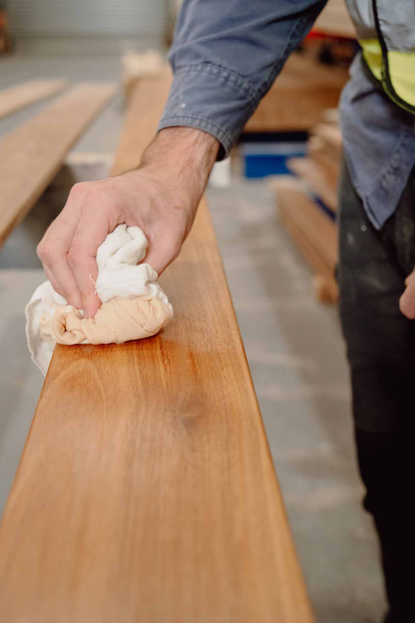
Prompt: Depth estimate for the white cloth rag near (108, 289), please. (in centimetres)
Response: 79.6 centimetres.

